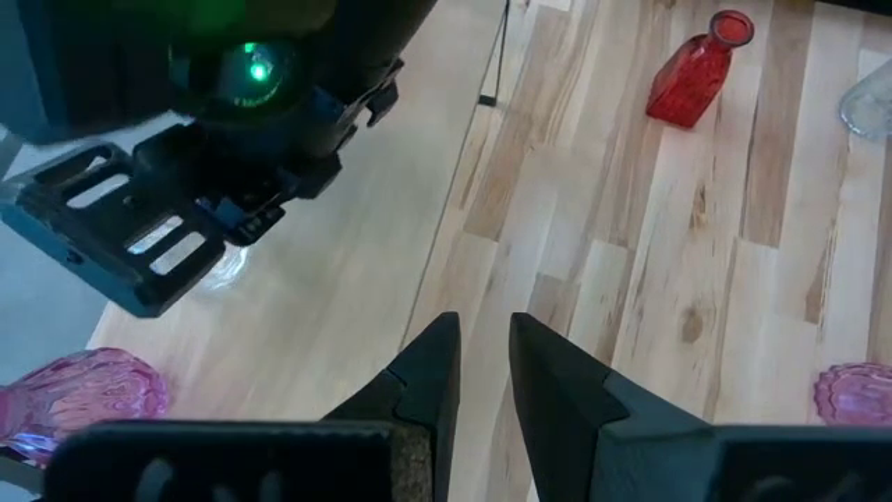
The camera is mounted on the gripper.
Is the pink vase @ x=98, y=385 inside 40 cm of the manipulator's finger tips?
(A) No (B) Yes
(B)
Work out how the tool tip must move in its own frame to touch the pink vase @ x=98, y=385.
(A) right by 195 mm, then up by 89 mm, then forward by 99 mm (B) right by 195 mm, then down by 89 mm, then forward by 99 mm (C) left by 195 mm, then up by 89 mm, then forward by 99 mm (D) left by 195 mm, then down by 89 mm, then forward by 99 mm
(D)
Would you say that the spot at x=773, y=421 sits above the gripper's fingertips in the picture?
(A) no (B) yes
(A)
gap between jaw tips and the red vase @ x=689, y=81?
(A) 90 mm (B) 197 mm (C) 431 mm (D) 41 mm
(C)
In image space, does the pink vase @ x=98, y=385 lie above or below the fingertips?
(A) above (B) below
(B)
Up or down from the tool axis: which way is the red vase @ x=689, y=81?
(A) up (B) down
(A)
